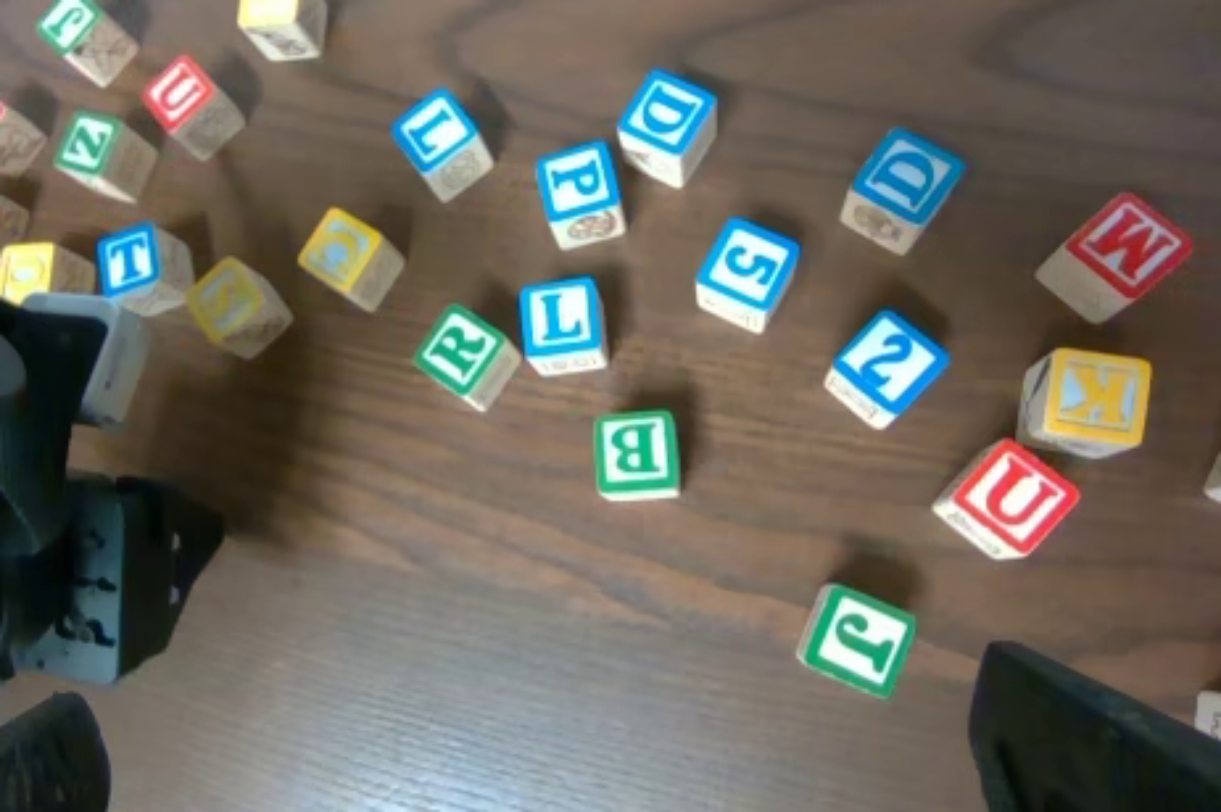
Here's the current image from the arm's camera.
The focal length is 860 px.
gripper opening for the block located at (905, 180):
30 mm
